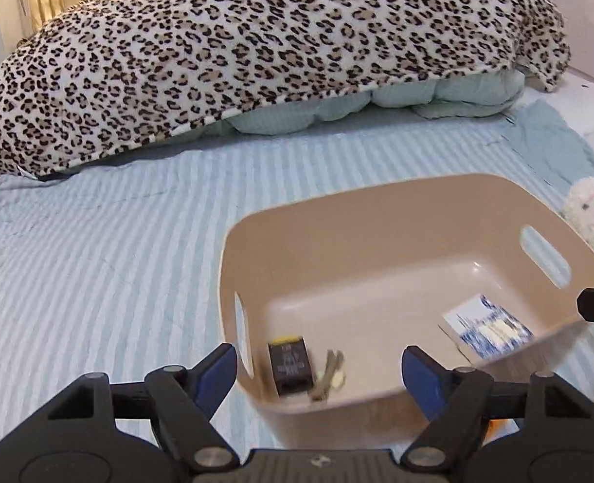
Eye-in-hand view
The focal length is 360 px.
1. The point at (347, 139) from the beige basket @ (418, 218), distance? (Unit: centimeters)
34.5 cm
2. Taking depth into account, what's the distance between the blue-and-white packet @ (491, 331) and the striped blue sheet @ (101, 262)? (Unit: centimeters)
47.6 cm
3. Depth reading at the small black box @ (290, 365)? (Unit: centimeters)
29.2 cm
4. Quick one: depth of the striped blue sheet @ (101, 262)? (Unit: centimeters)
44.5 cm
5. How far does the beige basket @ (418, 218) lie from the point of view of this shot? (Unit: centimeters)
36.2 cm
